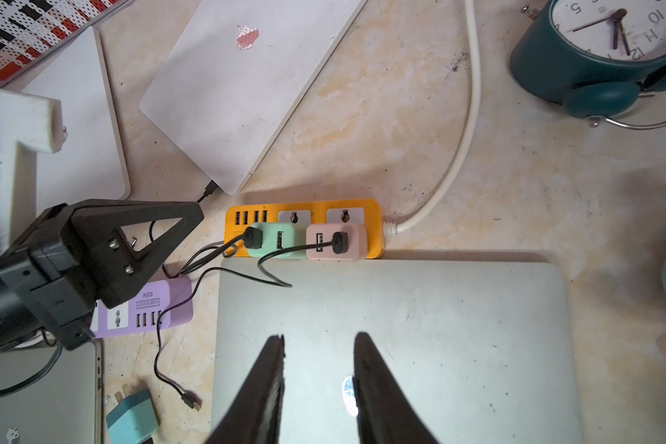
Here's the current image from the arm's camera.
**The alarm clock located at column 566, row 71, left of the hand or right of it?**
Right.

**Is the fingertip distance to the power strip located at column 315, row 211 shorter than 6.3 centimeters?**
No

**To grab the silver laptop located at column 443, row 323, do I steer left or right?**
It's right for the silver laptop located at column 443, row 323.

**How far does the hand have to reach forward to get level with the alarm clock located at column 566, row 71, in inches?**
5.7 inches from the fingertips.

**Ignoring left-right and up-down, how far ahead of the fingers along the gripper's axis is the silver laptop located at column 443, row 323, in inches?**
About 3.4 inches along the axis.

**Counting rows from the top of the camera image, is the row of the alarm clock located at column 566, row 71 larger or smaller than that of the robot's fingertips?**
The row number is smaller for the alarm clock located at column 566, row 71.

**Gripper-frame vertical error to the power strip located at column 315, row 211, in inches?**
The up/down move of the end effector in its own frame that lines it up with the power strip located at column 315, row 211 is 0.8 inches down.

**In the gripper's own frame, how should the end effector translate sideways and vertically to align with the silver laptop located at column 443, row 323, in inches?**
It's 4.0 inches right and 3.2 inches down.

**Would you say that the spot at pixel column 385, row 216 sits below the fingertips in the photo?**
No.

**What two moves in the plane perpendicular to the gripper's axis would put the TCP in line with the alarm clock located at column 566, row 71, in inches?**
It's 7.0 inches right and 3.5 inches up in the gripper's frame.

